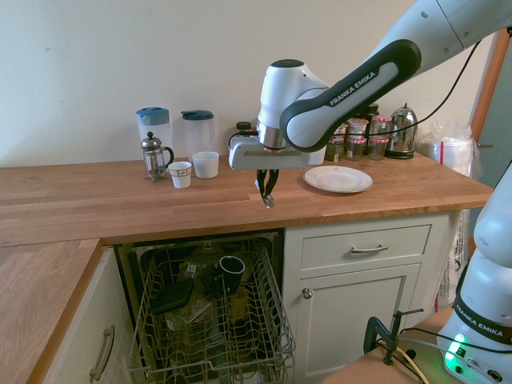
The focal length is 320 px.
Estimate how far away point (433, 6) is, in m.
0.480
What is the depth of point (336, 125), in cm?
56.8
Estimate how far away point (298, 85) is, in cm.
65.1
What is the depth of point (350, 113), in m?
0.550
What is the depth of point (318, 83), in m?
0.649
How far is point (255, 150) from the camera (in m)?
0.753
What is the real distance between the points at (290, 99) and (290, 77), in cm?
4.5
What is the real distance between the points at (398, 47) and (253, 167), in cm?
40.3
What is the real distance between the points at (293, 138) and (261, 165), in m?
0.199
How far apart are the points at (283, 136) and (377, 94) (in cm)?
17.8
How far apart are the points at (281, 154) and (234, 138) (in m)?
0.120
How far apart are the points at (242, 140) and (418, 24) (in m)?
0.399
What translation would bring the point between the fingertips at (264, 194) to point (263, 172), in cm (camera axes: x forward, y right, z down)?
-6.1, -0.4, -5.5
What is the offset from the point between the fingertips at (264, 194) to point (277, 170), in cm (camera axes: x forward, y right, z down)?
-5.5, 3.1, -5.9
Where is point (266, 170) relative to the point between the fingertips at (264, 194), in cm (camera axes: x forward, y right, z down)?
-6.3, 0.4, -6.0
